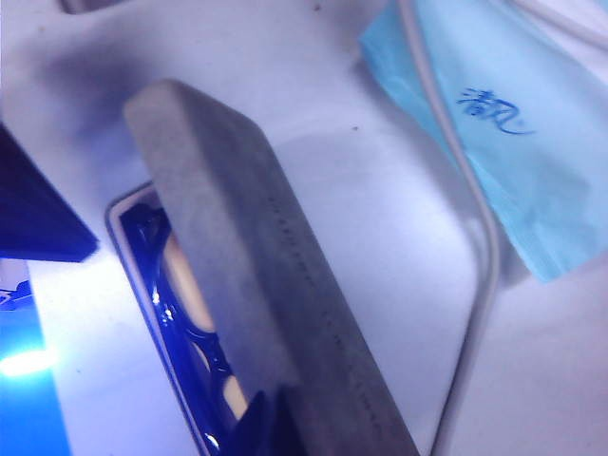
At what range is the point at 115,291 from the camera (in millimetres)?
201

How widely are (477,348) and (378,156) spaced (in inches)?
3.53

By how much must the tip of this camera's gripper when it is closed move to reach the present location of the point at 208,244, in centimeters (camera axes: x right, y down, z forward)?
(-1.6, -3.3, 1.1)

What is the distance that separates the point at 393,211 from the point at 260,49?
98mm

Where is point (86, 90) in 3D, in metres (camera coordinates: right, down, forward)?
(-0.110, -0.067, 0.214)

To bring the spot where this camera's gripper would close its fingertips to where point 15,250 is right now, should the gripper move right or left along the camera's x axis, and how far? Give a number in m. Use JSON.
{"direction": "left", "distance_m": 0.097}

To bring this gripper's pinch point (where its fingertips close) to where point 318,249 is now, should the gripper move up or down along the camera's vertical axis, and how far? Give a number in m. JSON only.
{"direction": "up", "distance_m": 0.027}

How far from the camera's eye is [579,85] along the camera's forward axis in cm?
13.9

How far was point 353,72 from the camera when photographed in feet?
0.640

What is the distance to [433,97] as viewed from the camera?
6.07 inches

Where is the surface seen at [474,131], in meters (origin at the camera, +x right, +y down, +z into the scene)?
(0.058, -0.033, 0.152)

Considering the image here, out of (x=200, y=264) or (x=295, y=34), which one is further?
(x=295, y=34)

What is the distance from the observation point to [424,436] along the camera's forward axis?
0.576ft

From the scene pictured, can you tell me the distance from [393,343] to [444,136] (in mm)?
86

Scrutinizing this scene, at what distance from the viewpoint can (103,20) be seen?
0.217m

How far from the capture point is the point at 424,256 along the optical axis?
183 millimetres

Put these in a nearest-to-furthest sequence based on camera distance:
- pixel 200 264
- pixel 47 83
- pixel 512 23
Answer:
pixel 200 264 → pixel 512 23 → pixel 47 83

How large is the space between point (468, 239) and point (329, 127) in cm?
7.8

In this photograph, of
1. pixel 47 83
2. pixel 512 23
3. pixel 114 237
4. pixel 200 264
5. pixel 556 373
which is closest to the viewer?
pixel 200 264

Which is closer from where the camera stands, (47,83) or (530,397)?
(530,397)

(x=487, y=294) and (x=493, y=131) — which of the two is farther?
(x=487, y=294)

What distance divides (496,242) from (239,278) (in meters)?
0.119

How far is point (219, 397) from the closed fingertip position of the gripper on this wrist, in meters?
0.082

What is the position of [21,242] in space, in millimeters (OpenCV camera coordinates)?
(-105, 6, 158)

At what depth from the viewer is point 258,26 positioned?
0.204 metres

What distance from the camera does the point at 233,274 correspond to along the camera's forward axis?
4.13 inches

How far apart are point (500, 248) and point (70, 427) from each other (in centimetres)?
20.6
